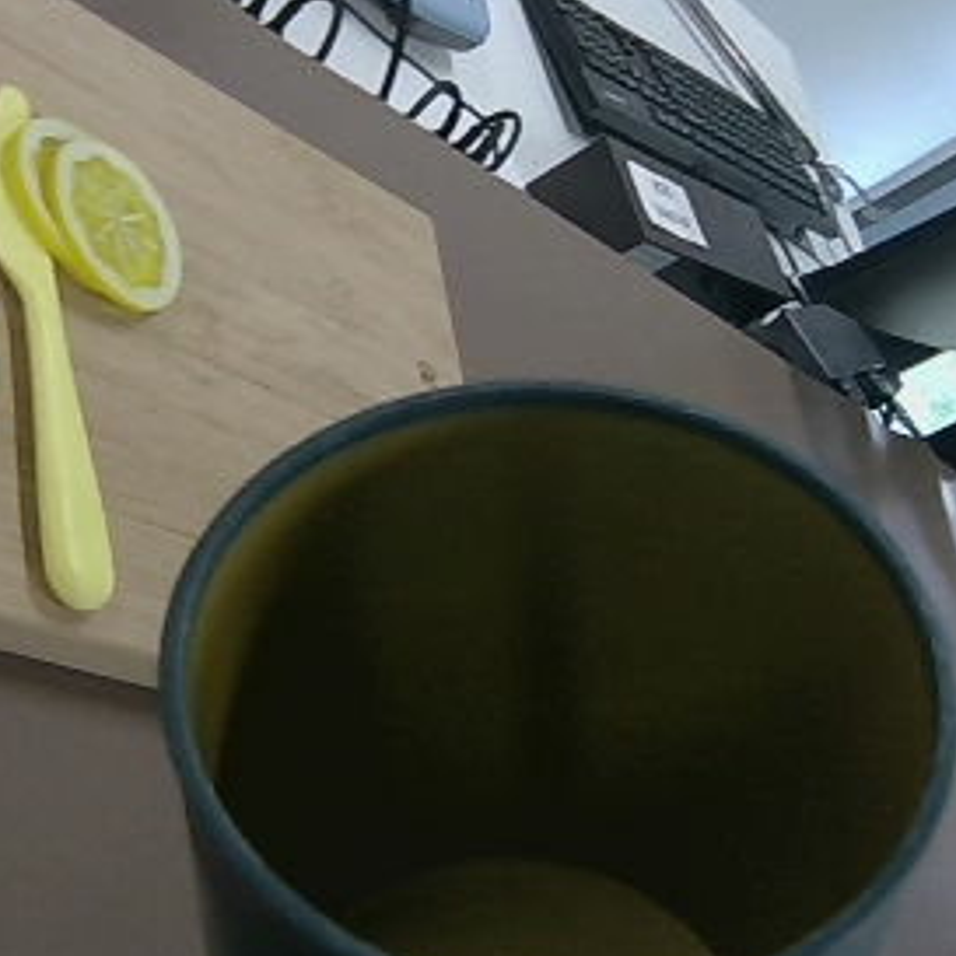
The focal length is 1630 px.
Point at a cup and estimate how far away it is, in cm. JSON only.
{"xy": [562, 698], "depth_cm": 20.3}
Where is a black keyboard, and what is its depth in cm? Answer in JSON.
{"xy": [625, 85], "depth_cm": 126.0}
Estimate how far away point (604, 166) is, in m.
1.059
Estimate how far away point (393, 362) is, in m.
0.614
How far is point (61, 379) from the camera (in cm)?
45.1
